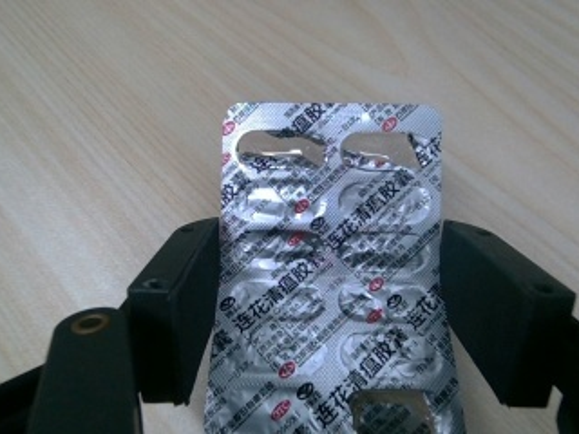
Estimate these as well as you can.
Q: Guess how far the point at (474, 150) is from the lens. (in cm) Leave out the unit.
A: 13.0
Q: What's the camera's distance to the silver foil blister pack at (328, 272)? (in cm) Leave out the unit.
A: 8.4
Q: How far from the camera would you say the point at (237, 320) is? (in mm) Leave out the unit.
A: 81
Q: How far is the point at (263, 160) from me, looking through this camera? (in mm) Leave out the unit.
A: 87
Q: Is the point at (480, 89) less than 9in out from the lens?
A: yes
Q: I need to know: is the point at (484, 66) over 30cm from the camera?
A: no
